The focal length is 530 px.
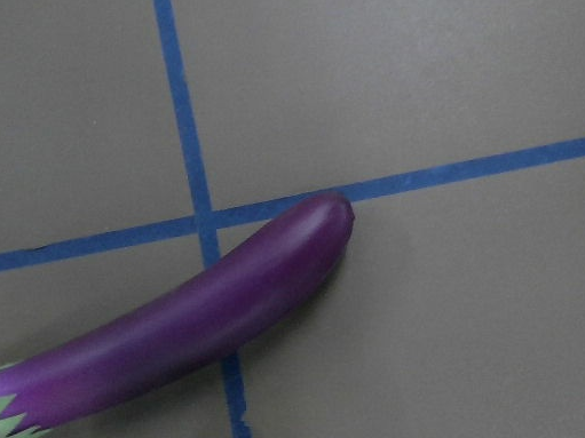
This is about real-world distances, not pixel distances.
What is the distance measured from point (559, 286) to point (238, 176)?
6.87 inches

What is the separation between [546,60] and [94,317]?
0.912 ft

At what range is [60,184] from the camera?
0.967 feet

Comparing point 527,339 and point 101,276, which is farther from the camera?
point 101,276

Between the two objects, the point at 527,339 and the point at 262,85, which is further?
the point at 262,85

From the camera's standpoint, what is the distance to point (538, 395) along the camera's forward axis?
0.854 feet

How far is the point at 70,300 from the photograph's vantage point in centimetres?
28.5

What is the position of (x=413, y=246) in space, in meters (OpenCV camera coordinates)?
(0.063, 0.014, 0.274)

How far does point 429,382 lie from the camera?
0.265 m

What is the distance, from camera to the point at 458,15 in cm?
29.0

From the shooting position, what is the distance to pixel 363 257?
276mm

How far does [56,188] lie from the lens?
0.295 m

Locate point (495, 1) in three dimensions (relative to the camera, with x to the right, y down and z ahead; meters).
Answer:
(0.110, -0.118, 0.289)

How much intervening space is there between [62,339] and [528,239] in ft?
0.823

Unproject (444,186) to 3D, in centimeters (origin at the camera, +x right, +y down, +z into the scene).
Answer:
(8.0, -1.7, 27.7)

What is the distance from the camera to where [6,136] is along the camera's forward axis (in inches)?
11.88

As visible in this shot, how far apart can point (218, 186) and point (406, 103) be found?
0.365 ft

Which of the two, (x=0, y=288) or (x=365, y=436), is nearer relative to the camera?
(x=365, y=436)

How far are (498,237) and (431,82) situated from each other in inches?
3.53

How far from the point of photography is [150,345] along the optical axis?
0.242 m

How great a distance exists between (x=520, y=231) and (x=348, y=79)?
121 millimetres
